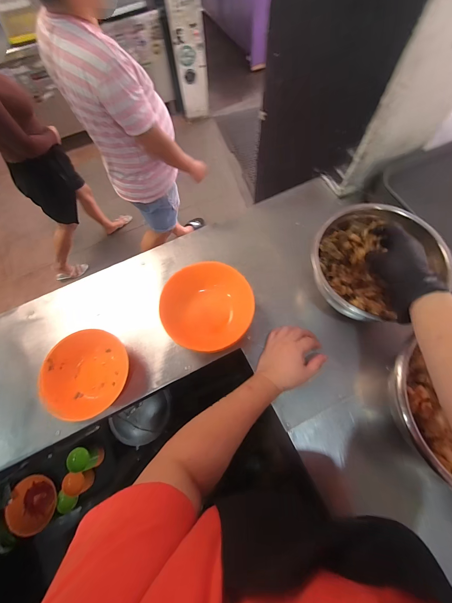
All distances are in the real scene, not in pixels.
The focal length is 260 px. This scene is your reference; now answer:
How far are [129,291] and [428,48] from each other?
0.676m

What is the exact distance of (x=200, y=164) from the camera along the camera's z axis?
127.4 centimetres

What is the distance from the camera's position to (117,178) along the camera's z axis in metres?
1.230

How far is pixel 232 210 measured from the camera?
2.586 m

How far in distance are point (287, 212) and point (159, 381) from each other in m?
0.487

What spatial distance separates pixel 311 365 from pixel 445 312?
21.0 cm

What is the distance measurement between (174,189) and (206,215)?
1107 mm

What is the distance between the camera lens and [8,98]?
1.142 meters

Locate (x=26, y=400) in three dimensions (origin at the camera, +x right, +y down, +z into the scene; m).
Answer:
(-0.389, 0.193, 0.512)

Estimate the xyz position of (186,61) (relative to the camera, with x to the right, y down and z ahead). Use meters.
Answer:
(-0.333, -2.010, 2.199)

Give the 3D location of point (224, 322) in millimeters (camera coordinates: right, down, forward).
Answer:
(-2, 40, 505)

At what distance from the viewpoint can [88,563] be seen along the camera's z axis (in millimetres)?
205

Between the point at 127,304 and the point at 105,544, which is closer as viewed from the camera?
the point at 105,544

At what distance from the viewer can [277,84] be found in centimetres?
72.1

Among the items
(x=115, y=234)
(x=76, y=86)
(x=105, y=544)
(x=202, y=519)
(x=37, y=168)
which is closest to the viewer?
(x=105, y=544)

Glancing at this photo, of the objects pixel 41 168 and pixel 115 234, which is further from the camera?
pixel 115 234

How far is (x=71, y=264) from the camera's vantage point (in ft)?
6.644

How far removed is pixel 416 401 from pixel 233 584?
347mm

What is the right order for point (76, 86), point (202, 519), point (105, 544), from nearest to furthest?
point (105, 544)
point (202, 519)
point (76, 86)

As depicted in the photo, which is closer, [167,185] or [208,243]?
[208,243]

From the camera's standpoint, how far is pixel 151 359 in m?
0.522

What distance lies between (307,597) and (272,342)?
328 mm

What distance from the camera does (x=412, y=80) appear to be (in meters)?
0.447
